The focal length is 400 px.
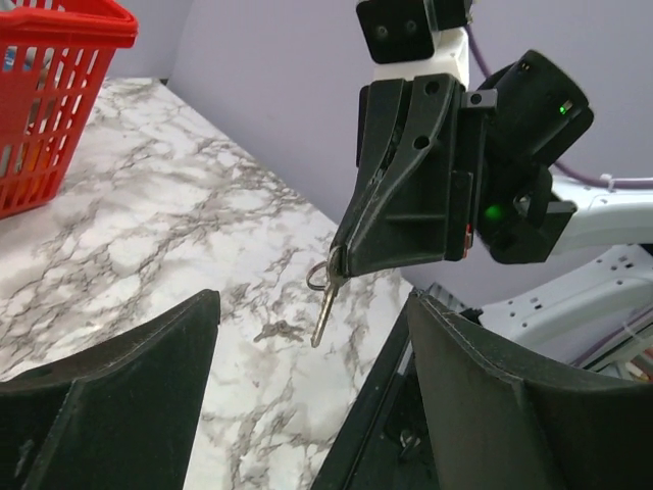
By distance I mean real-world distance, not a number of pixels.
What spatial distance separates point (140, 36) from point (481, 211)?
765 millimetres

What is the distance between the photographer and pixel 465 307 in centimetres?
81.8

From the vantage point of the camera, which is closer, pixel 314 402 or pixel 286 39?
pixel 314 402

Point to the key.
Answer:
(324,307)

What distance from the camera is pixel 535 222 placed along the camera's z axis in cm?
31.2

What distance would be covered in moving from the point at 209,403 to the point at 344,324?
0.812ft

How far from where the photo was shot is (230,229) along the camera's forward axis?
0.62 meters

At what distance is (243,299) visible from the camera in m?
0.53

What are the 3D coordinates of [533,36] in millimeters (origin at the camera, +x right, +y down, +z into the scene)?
(313, -327, 606)

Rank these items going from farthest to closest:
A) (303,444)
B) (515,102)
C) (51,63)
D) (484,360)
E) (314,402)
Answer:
1. (314,402)
2. (303,444)
3. (51,63)
4. (515,102)
5. (484,360)

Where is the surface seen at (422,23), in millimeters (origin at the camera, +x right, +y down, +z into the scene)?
(52, -126, 221)

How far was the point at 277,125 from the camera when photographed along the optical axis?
828 mm

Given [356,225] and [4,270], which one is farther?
[4,270]

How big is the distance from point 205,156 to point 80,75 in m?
0.37

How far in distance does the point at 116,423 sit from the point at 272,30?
2.711 ft

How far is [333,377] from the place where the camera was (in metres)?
0.51

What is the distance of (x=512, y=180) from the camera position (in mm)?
296

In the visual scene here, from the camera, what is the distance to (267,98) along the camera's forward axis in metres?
0.82
